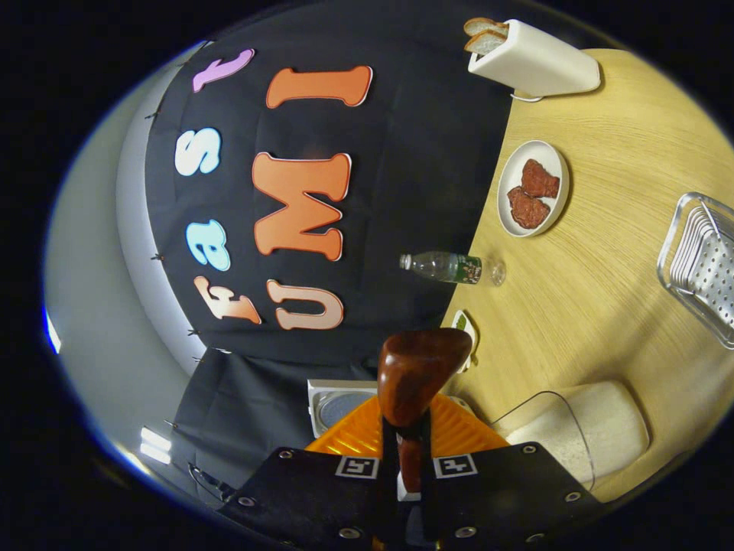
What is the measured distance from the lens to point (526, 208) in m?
0.37

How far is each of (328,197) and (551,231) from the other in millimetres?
575

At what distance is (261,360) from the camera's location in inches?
48.56

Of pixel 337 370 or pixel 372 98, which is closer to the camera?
pixel 372 98

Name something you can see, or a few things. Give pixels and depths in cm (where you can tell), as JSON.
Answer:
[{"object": "wire chopstick holder", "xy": [719, 268]}, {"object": "wooden spoon", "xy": [420, 367], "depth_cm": 7.8}, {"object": "plastic bottle", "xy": [451, 268], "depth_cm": 44.3}, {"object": "wooden table", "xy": [600, 306], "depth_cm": 19.3}]

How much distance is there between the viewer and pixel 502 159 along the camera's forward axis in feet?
1.56

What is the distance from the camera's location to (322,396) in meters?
0.50

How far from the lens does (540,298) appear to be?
1.083 feet

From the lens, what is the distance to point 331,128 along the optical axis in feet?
1.80

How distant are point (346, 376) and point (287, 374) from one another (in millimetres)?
332

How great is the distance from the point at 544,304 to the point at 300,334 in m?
0.97

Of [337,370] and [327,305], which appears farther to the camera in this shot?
[337,370]

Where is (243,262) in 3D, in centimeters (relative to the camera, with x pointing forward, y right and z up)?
(84.1, -46.7, 5.5)

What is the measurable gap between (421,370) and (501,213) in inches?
18.85

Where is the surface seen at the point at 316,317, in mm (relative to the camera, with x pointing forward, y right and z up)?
(976, -207, -190)

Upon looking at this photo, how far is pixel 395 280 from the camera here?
2.748 ft

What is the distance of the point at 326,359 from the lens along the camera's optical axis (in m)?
1.16

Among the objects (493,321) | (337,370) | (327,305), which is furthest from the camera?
(337,370)
